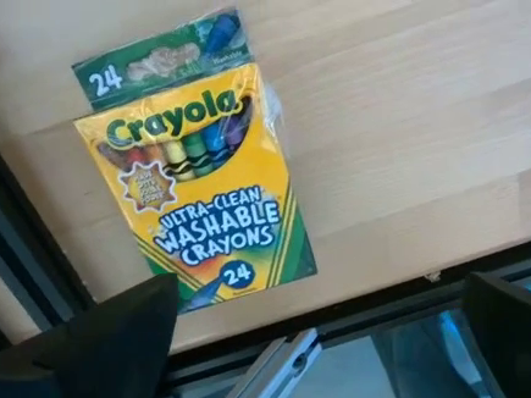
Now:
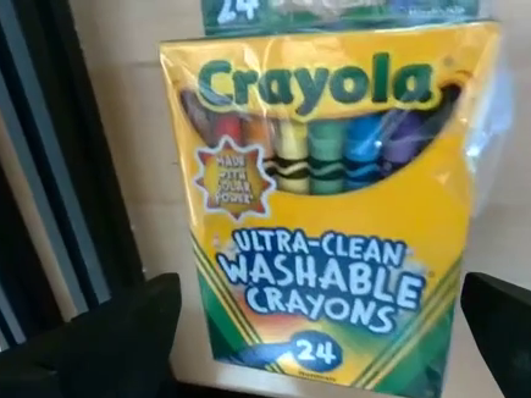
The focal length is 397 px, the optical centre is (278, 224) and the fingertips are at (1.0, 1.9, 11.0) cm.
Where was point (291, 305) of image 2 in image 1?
[211, 251]
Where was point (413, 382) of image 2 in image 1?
[298, 267]
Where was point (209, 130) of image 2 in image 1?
[123, 162]
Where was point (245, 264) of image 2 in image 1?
[174, 236]
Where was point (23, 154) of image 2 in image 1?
out of view
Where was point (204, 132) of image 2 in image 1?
[120, 164]
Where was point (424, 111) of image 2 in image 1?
[238, 113]
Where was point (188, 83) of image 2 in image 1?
[100, 138]
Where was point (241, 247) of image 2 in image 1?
[167, 227]
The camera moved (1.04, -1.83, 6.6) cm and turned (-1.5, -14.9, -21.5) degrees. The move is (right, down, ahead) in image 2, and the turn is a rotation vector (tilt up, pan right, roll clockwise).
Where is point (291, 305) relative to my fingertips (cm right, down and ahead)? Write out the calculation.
Match in image 1: (211, 251)
Lens distortion: small
Corrected for the turn = (211, 251) rotated by (1.5, 14.9, 21.5) degrees = (309, 234)
Disparity in y = 234 - 305 = -71 px
Pixels from centre = 234 - 224 = 10 px
Depth = (focal length * move down - pixels from centre * move ahead) / disparity = (397 * (-1.83) - 10 * 6.6) / (-71) = (-726.51 - 66) / (-71) = -792.51 / (-71) = 11.2 cm
Right of the camera = (x - centre x) * depth / focal length = (291 - 278) * 11.2 / 397 = 0.4 cm
Down from the camera = (y - centre y) * depth / focal length = (305 - 224) * 11.2 / 397 = 2.3 cm
Offset = (right, down, depth) - fingertips = (0.4, 2.3, 11.2) - (1.0, 1.9, 11.0) = (-0.6, 0.4, 0.2) cm
If I closed now, would that point be between the fingertips? yes
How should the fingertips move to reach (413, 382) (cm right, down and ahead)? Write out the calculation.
Match in image 1: (298, 267)
Lens distortion: small
Corrected for the turn = (298, 267) rotated by (1.5, 14.9, 21.5) degrees = (386, 283)
Disparity in y = 283 - 382 = -99 px
Pixels from centre = 283 - 224 = 59 px
Depth = (focal length * move down - pixels from centre * move ahead) / disparity = (397 * (-1.83) - 59 * 6.6) / (-99) = (-726.51 - 389.4) / (-99) = -1115.91 / (-99) = 11.3 cm
Right of the camera = (x - centre x) * depth / focal length = (413 - 278) * 11.3 / 397 = 3.8 cm
Down from the camera = (y - centre y) * depth / focal length = (382 - 224) * 11.3 / 397 = 4.5 cm
Offset = (right, down, depth) - fingertips = (3.8, 4.5, 11.3) - (1.0, 1.9, 11.0) = (2.8, 2.6, 0.3) cm
If I closed now, would that point be between the fingertips? no
